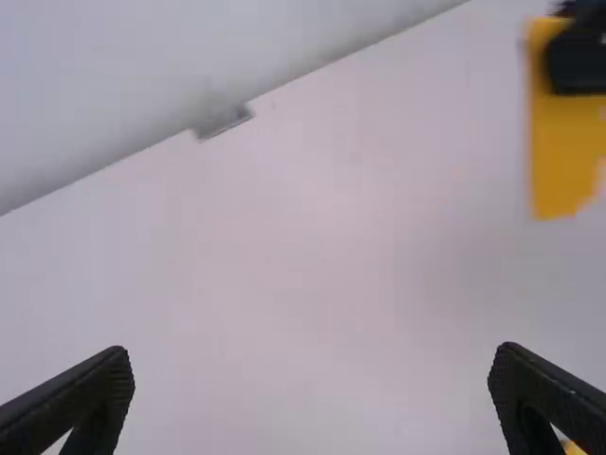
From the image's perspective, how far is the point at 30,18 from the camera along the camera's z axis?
29.9 cm

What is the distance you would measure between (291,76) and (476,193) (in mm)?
270

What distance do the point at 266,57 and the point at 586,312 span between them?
1.266ft

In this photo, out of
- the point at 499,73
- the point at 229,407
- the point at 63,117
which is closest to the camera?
the point at 229,407

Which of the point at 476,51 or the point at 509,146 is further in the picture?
the point at 476,51

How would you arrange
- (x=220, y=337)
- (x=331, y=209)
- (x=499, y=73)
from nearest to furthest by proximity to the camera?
(x=220, y=337) → (x=331, y=209) → (x=499, y=73)

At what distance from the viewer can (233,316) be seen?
10.49 inches

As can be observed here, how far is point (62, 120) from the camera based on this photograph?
1.172 feet

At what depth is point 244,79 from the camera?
426 millimetres

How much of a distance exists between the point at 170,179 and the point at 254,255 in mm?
131

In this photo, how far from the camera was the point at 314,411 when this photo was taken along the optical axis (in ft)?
0.73

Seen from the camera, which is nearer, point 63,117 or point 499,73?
point 63,117

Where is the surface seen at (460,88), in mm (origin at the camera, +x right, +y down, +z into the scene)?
(166, -146, 386)

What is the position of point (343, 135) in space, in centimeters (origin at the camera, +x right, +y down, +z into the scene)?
(4.0, -9.1, 36.6)

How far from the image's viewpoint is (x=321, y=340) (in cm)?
24.8

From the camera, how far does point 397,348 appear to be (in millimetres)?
238

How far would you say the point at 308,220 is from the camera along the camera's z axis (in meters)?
0.31

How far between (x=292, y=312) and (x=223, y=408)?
7.5cm

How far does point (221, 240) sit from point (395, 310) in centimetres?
14.9

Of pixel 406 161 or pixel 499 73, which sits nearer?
pixel 406 161

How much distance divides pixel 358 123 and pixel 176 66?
0.634ft

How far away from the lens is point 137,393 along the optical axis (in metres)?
0.24

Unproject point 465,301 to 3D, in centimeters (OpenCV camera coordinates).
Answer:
(11.1, 5.1, 25.1)
